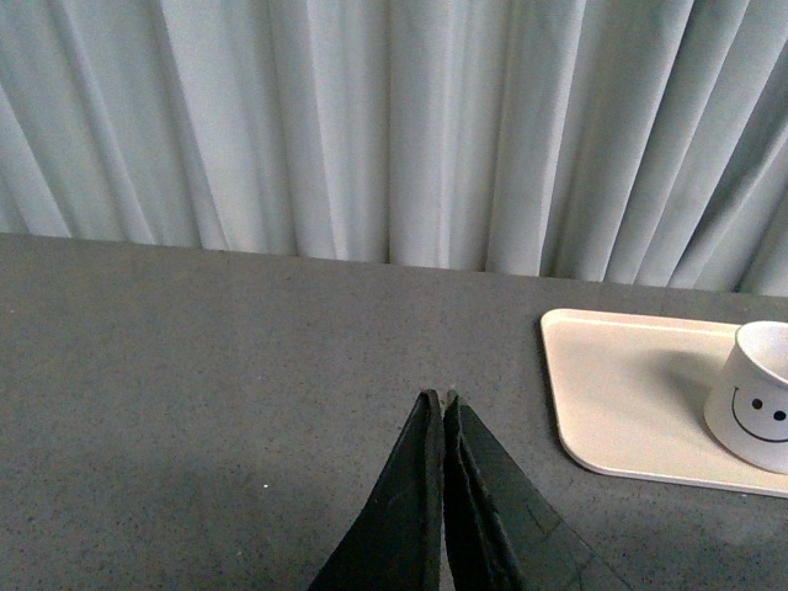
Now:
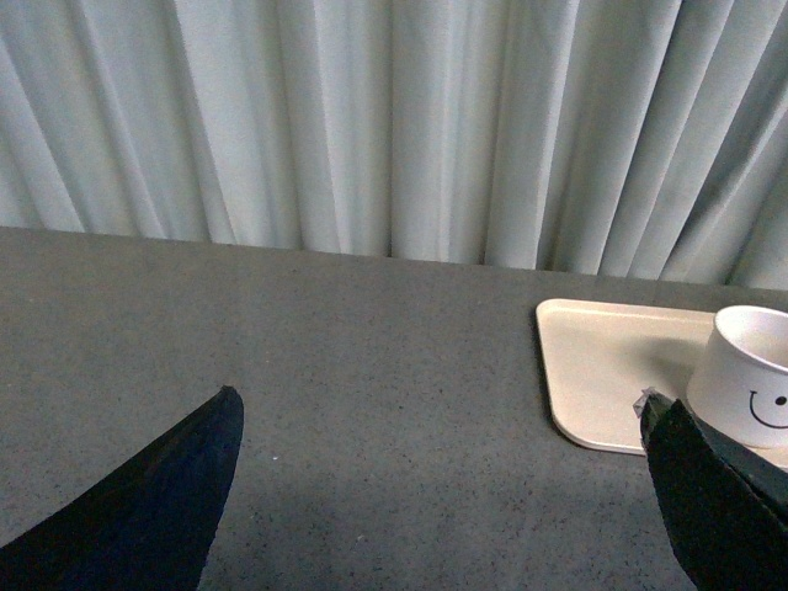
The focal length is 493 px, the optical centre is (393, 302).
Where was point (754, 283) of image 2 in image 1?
[765, 290]
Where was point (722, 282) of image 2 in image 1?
[732, 289]
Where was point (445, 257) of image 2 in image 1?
[445, 264]
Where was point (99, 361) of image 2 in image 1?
[81, 378]
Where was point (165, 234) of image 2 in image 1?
[155, 240]
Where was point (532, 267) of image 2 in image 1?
[536, 274]
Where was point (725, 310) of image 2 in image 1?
[749, 325]
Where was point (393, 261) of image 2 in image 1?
[391, 268]
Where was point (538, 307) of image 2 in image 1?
[543, 317]
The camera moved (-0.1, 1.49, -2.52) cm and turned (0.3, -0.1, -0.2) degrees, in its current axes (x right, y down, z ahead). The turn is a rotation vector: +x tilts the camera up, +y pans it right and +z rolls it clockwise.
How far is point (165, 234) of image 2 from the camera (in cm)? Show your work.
Match in image 1: (155, 240)
Lens distortion: small
With the camera's turn undone = (155, 240) rotated by (-0.3, 0.1, 0.2) degrees = (156, 242)
Parallax in x = 156 - 165 = -9 px, too small to triangulate
Estimated depth ~ 75.1 cm
